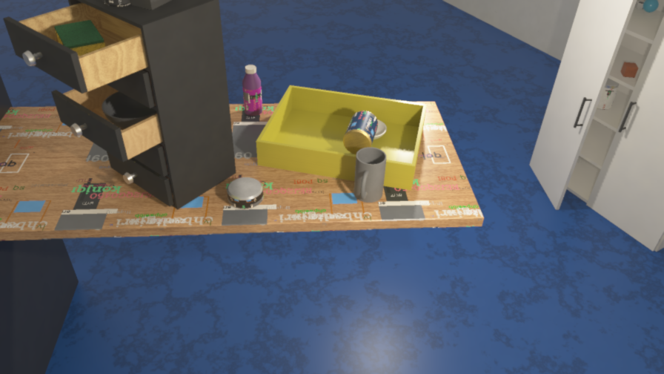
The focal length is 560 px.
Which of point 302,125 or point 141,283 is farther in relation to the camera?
point 141,283

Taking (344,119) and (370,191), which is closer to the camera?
(370,191)

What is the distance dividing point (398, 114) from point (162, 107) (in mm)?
706

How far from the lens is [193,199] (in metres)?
1.342

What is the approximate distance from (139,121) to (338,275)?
120.2cm

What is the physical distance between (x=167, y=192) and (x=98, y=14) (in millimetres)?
410

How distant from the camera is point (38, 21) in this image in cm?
111.3

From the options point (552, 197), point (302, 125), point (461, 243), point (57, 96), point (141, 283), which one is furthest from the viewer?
point (552, 197)

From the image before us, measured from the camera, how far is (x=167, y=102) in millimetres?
1153

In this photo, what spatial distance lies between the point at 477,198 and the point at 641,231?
68.5 centimetres

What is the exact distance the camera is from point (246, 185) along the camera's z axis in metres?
1.333

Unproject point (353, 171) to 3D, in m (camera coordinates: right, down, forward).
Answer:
(0.053, -0.038, 1.399)

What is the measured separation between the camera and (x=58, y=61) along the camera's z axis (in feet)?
3.289

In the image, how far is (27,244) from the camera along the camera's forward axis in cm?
173.1

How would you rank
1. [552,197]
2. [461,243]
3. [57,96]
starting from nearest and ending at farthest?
1. [57,96]
2. [461,243]
3. [552,197]

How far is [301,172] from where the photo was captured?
4.716 feet

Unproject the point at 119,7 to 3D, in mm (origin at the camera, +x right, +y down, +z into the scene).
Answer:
(-415, -350, 1096)

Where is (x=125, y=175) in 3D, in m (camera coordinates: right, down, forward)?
(-0.482, -0.027, 1.311)

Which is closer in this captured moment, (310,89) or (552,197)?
(310,89)

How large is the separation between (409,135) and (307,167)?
33.6cm

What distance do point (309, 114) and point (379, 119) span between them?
207 millimetres

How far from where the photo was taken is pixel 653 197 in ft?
7.440

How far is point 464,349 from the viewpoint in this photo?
194.6cm
